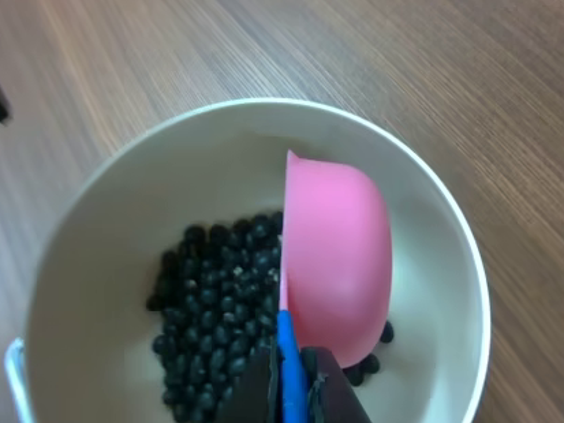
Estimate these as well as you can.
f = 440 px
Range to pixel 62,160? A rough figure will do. 32 centimetres
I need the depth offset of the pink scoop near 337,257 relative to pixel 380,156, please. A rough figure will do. -5 centimetres
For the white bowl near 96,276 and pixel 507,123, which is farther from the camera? Pixel 507,123
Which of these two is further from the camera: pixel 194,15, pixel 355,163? Pixel 194,15
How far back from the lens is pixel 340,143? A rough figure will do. 19 centimetres
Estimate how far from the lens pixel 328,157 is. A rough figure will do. 20 centimetres
